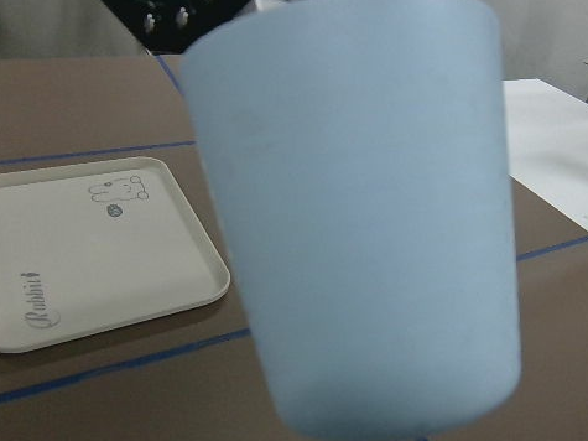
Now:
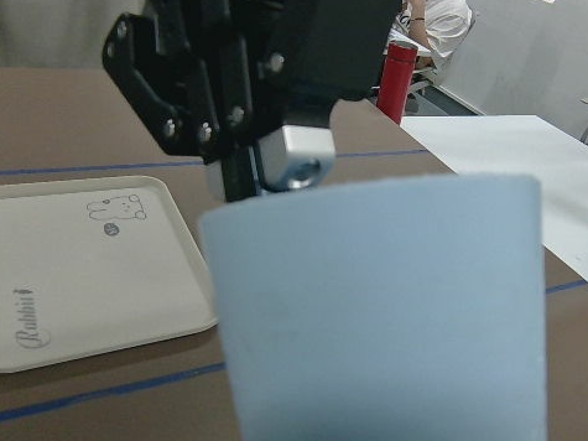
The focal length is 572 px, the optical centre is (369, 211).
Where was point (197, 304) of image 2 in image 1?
[204, 277]
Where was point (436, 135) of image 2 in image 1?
hidden
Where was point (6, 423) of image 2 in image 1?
[21, 399]
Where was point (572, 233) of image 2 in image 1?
[579, 192]
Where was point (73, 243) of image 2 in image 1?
[77, 225]
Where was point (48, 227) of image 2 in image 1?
[52, 211]
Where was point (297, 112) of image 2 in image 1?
moved
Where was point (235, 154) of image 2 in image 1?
moved
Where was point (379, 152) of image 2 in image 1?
hidden
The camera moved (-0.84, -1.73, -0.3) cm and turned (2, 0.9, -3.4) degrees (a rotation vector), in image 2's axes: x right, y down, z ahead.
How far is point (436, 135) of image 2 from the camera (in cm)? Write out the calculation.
In image 1: hidden, so can't triangulate
Depth by eye ≈ 142.7 cm
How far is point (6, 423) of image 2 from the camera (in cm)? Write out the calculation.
In image 1: (21, 399)
Lens distortion: small
With the camera's turn undone = (21, 399) rotated by (-2, -0.9, 3.4) degrees = (-7, 402)
Shift in y = 402 − 423 = -21 px
Pixels from centre = 402 − 211 = 191 px
Depth = (focal length × move down − pixels from centre × move ahead) ÷ shift = (572 × (-1.73) − 191 × (-0.3)) ÷ (-21) = (-989.56 − (-57.3)) ÷ (-21) = -932.26 ÷ (-21) = 44.4 cm
